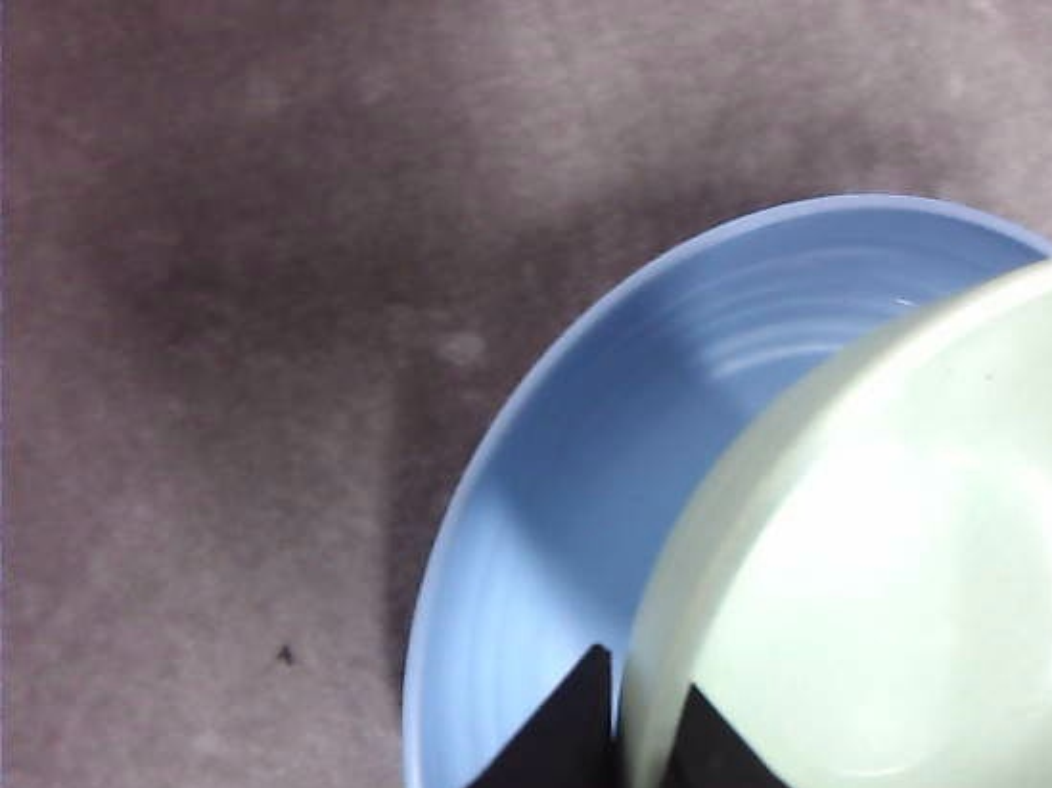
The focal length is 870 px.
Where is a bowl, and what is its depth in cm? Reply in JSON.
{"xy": [943, 583], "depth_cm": 16.1}
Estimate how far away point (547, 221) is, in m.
0.181
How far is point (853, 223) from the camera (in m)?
0.179
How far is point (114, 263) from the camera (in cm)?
15.8
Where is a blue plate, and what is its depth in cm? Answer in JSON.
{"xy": [594, 455], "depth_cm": 17.7}
